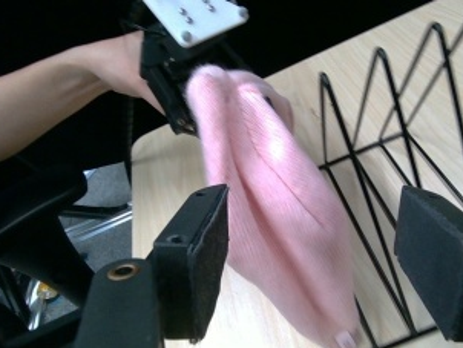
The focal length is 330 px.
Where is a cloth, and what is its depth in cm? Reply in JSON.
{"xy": [288, 224], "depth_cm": 16.3}
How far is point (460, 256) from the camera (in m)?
0.072
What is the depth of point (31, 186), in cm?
44.1
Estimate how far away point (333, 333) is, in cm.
21.2
